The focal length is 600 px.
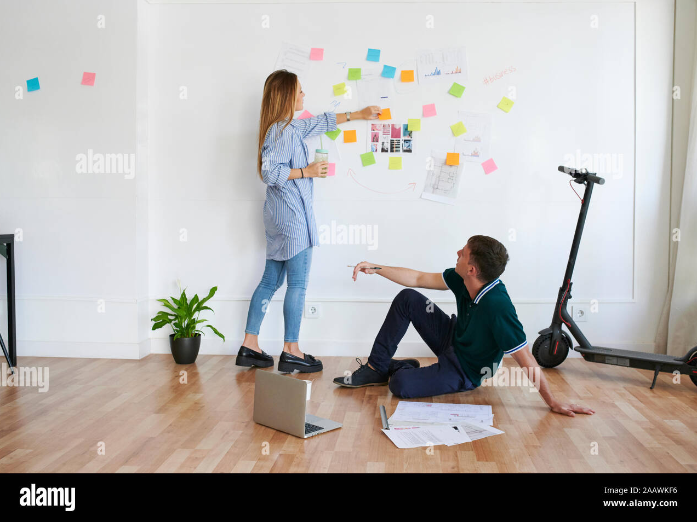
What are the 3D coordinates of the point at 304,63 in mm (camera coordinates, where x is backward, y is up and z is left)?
(-3486, 1157, 258)

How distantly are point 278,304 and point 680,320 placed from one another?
7.47 feet

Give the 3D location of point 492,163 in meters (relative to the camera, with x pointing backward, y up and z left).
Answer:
(-3.49, 0.57, -0.84)

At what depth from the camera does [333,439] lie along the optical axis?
7.16 ft

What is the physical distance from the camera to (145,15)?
3502 mm

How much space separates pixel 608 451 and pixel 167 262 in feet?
8.61

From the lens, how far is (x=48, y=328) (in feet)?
11.6

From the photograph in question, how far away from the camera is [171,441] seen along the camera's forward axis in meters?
2.15

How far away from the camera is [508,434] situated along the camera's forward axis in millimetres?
2228

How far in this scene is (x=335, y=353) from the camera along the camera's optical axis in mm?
3564

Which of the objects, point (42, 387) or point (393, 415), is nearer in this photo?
point (393, 415)

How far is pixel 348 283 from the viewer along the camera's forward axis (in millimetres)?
3564

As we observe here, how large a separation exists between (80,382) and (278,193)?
1.38 meters

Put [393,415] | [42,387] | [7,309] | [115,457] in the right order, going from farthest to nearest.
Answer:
[7,309], [42,387], [393,415], [115,457]

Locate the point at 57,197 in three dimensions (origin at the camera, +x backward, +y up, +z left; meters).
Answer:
(-3.53, 0.38, 1.73)

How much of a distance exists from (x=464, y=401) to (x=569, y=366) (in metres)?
0.97

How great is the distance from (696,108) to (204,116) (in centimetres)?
278

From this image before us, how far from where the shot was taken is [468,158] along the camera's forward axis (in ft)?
11.4

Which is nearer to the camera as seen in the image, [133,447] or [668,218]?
[133,447]

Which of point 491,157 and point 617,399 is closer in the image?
point 617,399

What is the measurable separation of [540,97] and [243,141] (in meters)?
1.76

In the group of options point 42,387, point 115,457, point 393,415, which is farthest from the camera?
point 42,387

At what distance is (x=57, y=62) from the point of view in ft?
11.5
